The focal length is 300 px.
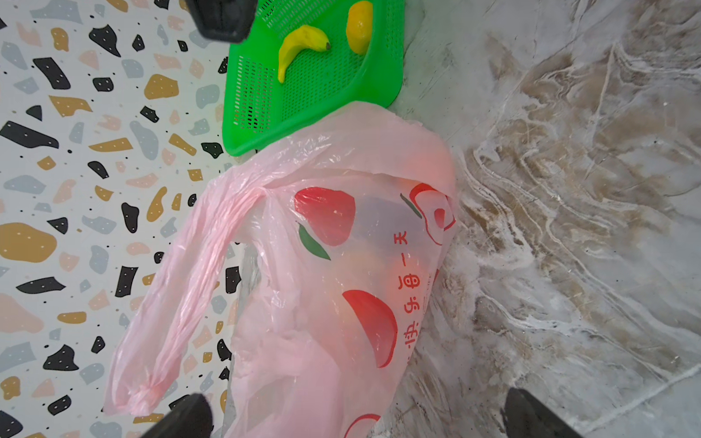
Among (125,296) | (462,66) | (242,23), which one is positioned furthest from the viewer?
(125,296)

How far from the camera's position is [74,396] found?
48.6 cm

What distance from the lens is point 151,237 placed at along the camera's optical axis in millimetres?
572

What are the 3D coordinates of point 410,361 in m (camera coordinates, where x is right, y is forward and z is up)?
(0.072, 0.340, -0.159)

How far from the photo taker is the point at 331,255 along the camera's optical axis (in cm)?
23.2

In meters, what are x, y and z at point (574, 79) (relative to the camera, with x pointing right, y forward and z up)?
(0.203, 0.272, 0.116)

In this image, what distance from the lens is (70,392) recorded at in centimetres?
48.4

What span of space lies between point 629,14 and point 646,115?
85 mm

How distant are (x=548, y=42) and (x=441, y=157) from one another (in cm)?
14.3

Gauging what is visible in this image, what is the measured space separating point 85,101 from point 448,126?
57.3 centimetres

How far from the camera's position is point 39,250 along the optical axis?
1.541 ft

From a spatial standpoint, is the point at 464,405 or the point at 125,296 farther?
the point at 125,296

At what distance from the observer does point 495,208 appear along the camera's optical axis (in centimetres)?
30.2

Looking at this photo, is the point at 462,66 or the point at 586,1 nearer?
the point at 586,1

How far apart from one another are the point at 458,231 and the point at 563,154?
11.5 centimetres

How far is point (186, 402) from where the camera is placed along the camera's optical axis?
8.6 cm

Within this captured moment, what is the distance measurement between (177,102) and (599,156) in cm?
67.1

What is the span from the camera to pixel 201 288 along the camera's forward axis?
8.06 inches

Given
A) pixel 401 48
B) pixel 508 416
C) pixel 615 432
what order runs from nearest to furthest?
1. pixel 508 416
2. pixel 615 432
3. pixel 401 48

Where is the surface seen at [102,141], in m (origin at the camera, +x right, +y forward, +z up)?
(-0.417, 0.527, 0.120)

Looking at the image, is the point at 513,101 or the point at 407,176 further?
the point at 513,101

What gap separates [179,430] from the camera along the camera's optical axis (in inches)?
3.01

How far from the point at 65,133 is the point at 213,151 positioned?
223mm
